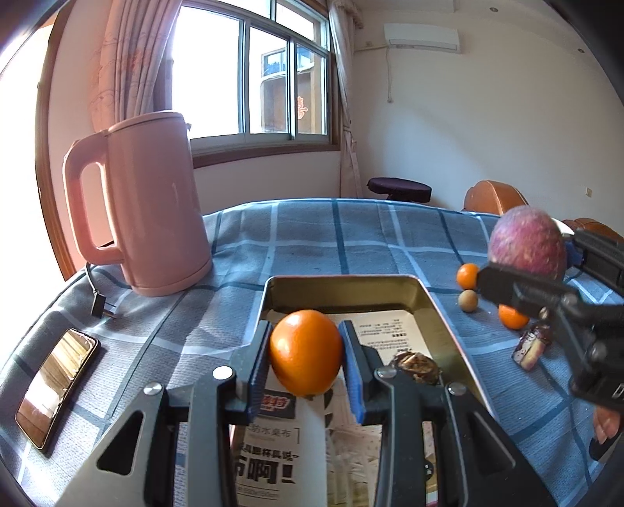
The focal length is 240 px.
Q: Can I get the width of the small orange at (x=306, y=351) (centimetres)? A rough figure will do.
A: Roughly 3 centimetres.
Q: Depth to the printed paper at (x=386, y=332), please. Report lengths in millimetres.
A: Roughly 216 millimetres.
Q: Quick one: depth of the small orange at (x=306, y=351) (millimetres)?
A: Roughly 90 millimetres.
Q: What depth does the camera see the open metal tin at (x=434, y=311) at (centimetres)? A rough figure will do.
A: Roughly 18 centimetres.
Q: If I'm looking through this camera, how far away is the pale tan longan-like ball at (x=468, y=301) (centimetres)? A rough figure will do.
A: Roughly 23 centimetres.
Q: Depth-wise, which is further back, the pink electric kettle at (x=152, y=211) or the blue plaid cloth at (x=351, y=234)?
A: The blue plaid cloth.
